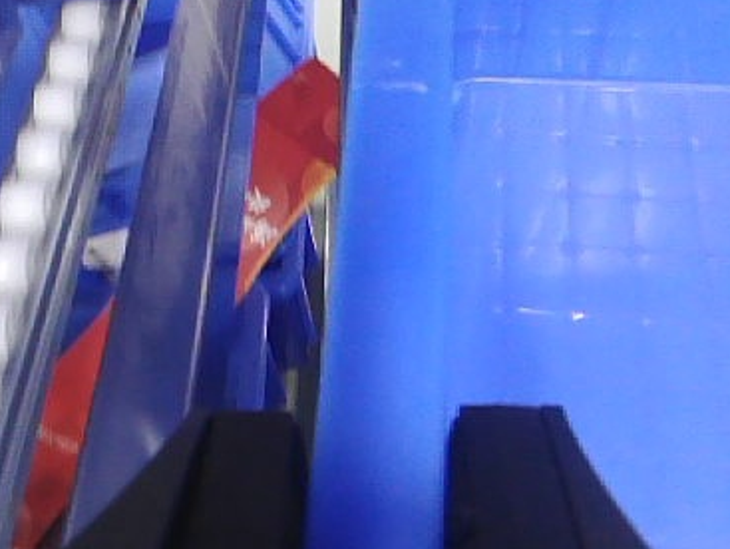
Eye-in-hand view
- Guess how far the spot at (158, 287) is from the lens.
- Approx. 392 mm
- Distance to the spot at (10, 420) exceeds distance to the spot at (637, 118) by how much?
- Approx. 67 mm
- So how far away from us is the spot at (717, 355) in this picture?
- Approx. 293 mm
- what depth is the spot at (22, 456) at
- Approx. 397 mm
